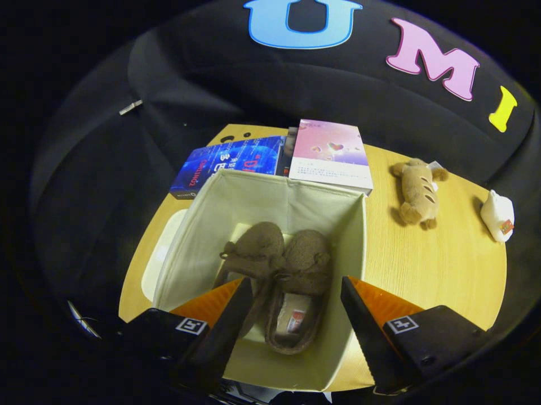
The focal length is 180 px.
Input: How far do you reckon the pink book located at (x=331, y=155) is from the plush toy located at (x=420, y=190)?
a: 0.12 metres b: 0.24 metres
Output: b
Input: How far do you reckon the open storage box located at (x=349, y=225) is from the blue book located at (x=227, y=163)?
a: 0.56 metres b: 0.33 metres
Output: b
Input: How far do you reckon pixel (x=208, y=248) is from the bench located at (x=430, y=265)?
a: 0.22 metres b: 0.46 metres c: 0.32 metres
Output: b
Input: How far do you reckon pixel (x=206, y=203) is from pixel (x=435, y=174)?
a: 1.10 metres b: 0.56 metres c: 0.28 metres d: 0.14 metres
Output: b
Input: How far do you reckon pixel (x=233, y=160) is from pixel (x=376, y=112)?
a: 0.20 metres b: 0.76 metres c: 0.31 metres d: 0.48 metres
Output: d
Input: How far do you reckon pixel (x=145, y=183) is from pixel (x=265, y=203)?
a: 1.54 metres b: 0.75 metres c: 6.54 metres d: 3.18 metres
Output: b
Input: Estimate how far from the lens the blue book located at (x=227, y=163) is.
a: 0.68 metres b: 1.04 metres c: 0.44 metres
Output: c
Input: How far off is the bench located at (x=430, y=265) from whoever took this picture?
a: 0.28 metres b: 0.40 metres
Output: a
